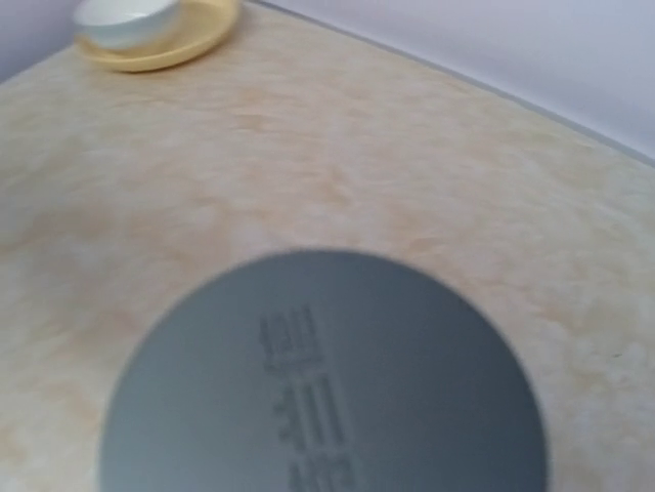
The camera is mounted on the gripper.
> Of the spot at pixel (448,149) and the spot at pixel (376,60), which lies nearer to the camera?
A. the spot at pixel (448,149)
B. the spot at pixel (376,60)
A
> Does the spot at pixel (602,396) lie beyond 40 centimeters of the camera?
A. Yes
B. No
B
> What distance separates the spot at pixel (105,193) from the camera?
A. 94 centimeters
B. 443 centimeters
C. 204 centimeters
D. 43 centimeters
D
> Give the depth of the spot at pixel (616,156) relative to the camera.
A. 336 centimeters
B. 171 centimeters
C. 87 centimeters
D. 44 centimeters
D
